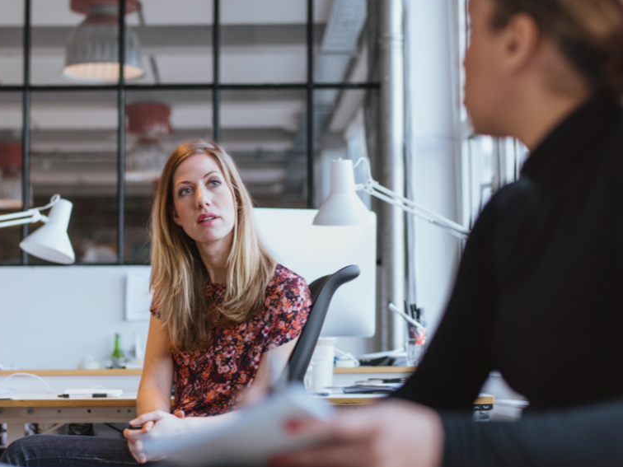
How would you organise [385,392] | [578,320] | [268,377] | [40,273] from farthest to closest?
[40,273] → [385,392] → [268,377] → [578,320]

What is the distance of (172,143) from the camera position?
5716 millimetres

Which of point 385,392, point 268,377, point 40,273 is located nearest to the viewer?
point 268,377

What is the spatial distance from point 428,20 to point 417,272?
6.24 feet

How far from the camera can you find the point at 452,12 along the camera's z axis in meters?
5.44

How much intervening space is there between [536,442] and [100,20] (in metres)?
5.52

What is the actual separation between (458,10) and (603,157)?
15.5 ft

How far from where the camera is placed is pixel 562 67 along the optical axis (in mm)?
915

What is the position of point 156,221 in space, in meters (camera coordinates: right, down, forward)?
(-0.51, -0.04, 2.35)

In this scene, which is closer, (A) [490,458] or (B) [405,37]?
(A) [490,458]

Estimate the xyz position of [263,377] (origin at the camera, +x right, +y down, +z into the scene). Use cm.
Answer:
(-13, 40, 197)

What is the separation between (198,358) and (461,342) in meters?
1.19

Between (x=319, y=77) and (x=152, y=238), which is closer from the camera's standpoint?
(x=152, y=238)

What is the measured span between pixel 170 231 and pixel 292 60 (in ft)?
11.9

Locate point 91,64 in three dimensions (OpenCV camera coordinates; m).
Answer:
(-1.70, -1.30, 5.51)

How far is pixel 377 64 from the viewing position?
569cm

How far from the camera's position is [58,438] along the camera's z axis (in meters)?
1.86

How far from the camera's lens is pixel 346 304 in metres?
2.72

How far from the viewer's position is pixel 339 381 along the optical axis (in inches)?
115

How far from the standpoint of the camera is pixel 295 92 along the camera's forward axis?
5705 mm

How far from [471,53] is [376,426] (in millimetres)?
567

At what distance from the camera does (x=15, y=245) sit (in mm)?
5339
